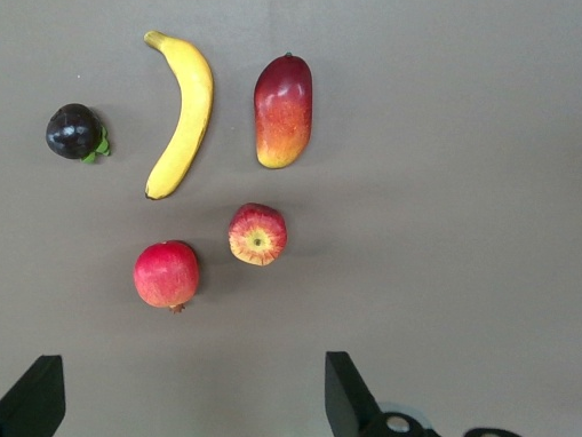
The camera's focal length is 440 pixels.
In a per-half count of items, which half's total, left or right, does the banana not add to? Right
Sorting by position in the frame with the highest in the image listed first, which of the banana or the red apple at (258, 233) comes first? The banana
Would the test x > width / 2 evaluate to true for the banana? No
